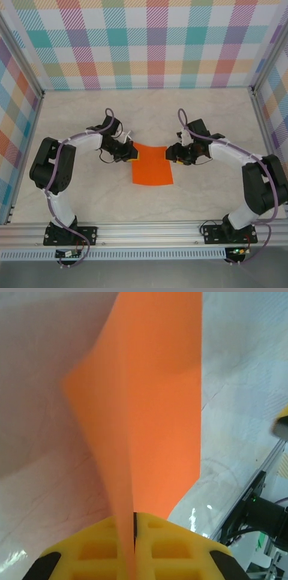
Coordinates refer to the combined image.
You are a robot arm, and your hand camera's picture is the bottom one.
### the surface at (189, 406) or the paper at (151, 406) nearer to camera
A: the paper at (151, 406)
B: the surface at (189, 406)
A

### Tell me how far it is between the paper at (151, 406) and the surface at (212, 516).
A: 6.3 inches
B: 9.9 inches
B

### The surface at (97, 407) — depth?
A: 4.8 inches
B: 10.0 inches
A

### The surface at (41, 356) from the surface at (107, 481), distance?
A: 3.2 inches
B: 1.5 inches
A

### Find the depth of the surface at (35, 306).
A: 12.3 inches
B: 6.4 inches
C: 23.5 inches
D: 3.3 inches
D

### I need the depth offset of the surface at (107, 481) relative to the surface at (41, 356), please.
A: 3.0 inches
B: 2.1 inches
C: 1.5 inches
B

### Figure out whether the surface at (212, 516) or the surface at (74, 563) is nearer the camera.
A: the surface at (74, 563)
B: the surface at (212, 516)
A

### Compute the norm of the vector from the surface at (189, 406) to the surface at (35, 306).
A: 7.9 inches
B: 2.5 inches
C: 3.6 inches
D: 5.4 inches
D

